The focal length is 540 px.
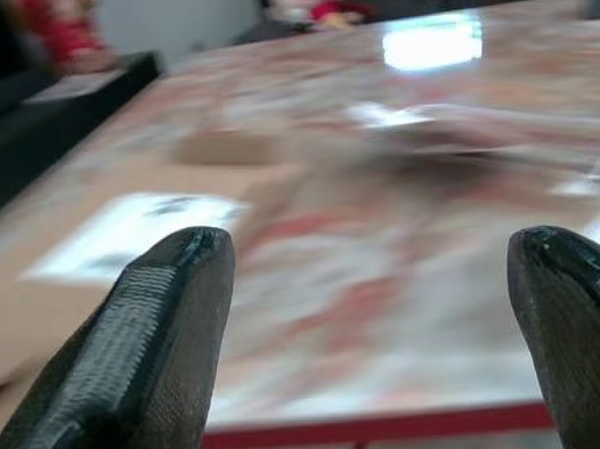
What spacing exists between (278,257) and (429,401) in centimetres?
14.6

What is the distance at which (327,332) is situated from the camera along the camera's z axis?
277mm

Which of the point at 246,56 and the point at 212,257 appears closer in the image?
the point at 212,257

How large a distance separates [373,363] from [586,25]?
71.6 centimetres

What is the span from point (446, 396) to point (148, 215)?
10.15 inches

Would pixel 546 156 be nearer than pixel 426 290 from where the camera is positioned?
No

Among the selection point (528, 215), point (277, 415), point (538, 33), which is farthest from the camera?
point (538, 33)

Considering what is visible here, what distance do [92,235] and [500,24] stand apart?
0.708 meters

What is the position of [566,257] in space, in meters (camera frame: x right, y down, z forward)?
(0.040, 0.005, 0.079)

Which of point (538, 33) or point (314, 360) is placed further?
point (538, 33)

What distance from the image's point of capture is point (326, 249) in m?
0.344

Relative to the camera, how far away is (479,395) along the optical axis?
0.225m

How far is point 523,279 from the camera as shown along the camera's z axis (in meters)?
0.094

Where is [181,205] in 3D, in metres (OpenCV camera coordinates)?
(-0.088, -0.015, 0.407)

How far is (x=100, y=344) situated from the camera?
2.50 inches

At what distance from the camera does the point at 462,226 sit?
1.100 ft

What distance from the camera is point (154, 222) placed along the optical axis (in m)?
0.391

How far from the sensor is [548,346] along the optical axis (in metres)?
0.084

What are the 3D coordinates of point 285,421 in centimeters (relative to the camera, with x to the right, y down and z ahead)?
(-0.6, 8.4, 23.4)

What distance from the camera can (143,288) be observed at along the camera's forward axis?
7.2 cm

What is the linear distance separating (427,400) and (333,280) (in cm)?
10.1

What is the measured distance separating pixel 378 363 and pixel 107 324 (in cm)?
20.2

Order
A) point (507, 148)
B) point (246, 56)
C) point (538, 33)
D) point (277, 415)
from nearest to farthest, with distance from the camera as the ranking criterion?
point (277, 415) → point (507, 148) → point (538, 33) → point (246, 56)
